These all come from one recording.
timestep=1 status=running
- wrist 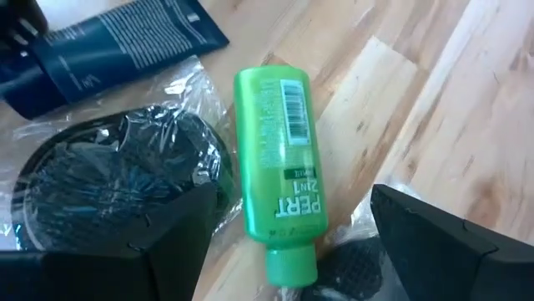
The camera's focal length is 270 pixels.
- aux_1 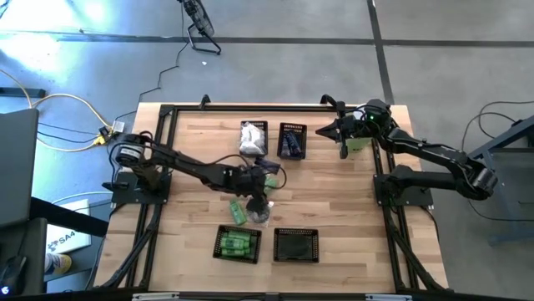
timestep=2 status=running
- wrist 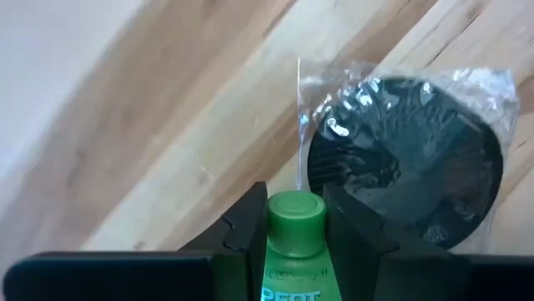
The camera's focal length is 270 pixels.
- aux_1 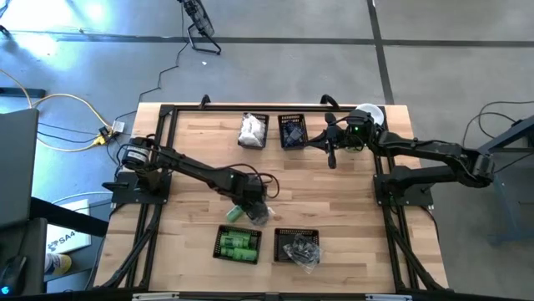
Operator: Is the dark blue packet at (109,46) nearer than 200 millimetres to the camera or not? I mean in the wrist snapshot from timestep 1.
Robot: yes
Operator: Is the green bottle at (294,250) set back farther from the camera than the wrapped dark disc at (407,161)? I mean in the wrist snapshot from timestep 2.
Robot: no
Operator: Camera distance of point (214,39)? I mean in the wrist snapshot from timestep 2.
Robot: The camera is 109 millimetres from point (214,39).
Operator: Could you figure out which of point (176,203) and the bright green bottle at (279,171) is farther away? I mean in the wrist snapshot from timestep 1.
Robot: The bright green bottle at (279,171) is the farther one.
